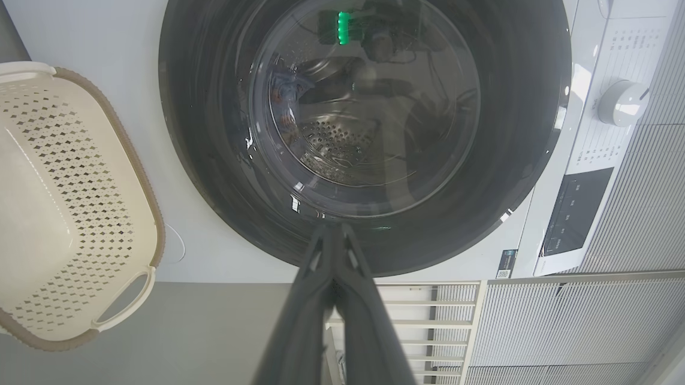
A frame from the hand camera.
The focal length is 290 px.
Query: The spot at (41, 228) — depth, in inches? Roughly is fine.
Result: Around 16 inches.
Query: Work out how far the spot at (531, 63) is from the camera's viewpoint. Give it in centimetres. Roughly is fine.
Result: Around 32 centimetres.
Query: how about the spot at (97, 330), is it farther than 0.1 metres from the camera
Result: Yes.
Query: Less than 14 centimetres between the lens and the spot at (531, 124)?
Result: No.
